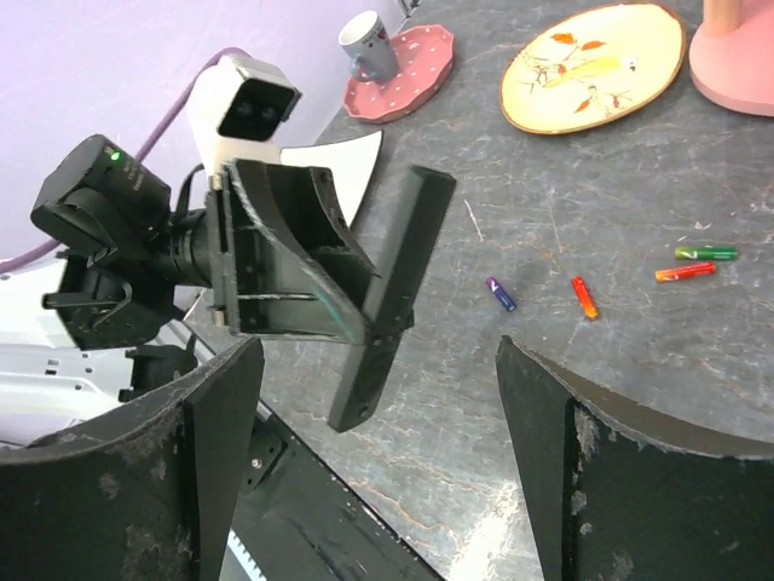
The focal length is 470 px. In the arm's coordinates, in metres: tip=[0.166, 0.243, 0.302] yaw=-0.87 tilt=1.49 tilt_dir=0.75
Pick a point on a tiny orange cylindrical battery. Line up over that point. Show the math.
Tiny orange cylindrical battery: pixel (584, 297)
Spot straight below the gripper: (573, 499)
Offset right in the picture ≈ 0.049 m
Offset up in the picture ≈ 0.162 m
Picture right, in the arm's axes = (cos(yaw), sin(yaw)) = (cos(-0.87), sin(-0.87)) = (0.645, -0.764)
Picture up, in the arm's axes = (-sin(yaw), cos(yaw)) = (0.764, 0.645)
Move = offset right · picture right + offset up · picture up = 0.049 · (0.645, -0.764) + 0.162 · (0.764, 0.645) = (0.155, 0.067) m
Target = tip + move = (0.166, 0.243) + (0.155, 0.067) = (0.321, 0.310) m
Length of the move = √(0.155² + 0.067²) = 0.169 m
Lined up already (within 0.02 m)? 0.169 ≥ 0.02, so no
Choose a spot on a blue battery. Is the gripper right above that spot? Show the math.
Blue battery: pixel (496, 287)
Spot straight below the gripper: (573, 499)
Offset right in the picture ≈ -0.028 m
Offset up in the picture ≈ 0.200 m
Picture right, in the arm's axes = (cos(yaw), sin(yaw)) = (cos(-0.87), sin(-0.87)) = (0.645, -0.764)
Picture up, in the arm's axes = (-sin(yaw), cos(yaw)) = (0.764, 0.645)
Move = offset right · picture right + offset up · picture up = -0.028 · (0.645, -0.764) + 0.200 · (0.764, 0.645) = (0.135, 0.150) m
Target = tip + move = (0.166, 0.243) + (0.135, 0.150) = (0.301, 0.393) m
Length of the move = √(0.135² + 0.150²) = 0.202 m
Lined up (within 0.02 m)? 0.202 ≥ 0.02, so no
